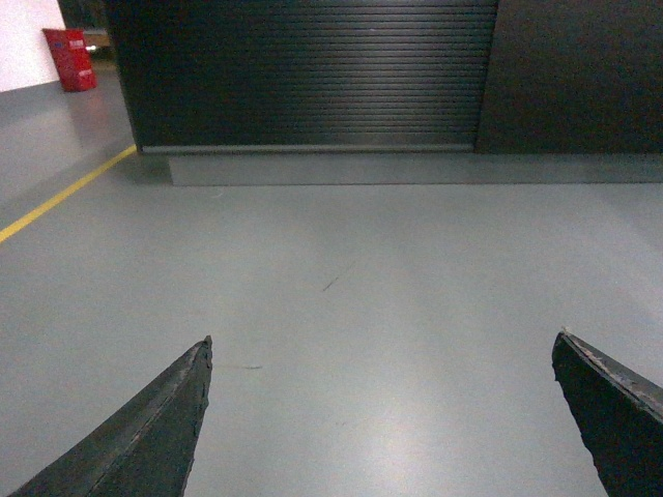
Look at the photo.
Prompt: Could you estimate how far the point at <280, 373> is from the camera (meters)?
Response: 0.856 meters

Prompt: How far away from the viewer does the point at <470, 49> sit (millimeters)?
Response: 1407 millimeters

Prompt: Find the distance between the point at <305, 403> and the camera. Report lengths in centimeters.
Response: 79.5 centimeters

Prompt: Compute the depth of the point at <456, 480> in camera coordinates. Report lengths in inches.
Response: 26.2 inches

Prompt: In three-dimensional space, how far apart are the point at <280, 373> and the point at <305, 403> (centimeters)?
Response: 9.3 centimeters

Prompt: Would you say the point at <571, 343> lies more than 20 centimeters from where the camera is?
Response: no

